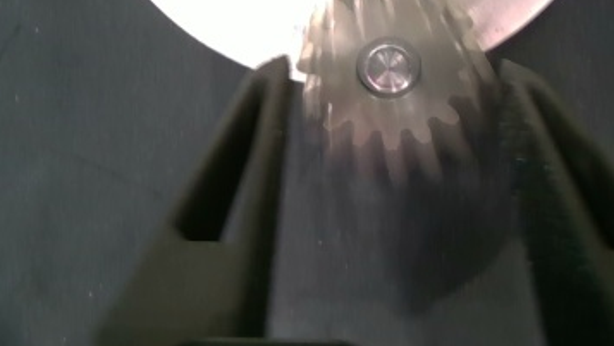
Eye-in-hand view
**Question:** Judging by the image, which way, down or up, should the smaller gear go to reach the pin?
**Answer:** Up.

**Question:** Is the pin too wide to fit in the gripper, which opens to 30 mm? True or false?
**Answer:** False.

